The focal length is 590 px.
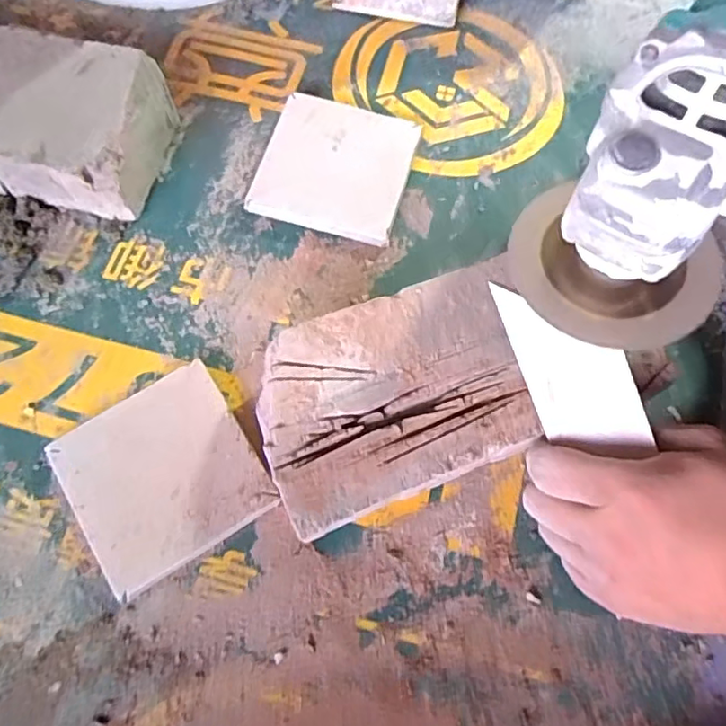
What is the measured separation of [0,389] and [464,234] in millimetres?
306

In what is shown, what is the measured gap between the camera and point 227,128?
423mm

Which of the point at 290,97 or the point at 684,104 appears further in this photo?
the point at 290,97

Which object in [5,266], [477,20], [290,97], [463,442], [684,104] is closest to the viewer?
[684,104]

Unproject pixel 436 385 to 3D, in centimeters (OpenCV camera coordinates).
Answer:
(3.9, 1.2, 31.0)

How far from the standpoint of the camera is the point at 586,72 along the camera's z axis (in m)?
0.446

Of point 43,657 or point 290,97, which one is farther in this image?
point 290,97

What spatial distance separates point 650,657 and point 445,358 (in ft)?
0.621

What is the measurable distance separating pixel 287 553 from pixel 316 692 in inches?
2.74

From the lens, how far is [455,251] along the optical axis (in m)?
0.389

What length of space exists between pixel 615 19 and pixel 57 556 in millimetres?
547

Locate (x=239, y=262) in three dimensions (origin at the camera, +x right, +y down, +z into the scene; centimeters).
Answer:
(-8.1, -6.6, 38.6)

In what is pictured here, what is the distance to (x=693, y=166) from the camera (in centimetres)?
22.8

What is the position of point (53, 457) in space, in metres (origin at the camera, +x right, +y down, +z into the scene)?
(-0.175, 0.054, 0.333)

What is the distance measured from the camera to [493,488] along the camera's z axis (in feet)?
1.105

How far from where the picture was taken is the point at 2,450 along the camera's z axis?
339 millimetres

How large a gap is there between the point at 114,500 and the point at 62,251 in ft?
0.572

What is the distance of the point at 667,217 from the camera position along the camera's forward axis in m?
0.228

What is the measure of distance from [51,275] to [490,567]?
32.5 centimetres

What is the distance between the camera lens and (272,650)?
30.7cm

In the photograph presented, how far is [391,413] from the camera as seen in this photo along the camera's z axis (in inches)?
12.07

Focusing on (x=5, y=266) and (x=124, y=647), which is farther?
(x=5, y=266)

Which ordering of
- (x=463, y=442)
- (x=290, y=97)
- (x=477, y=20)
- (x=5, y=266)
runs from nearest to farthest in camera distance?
(x=463, y=442) < (x=5, y=266) < (x=290, y=97) < (x=477, y=20)
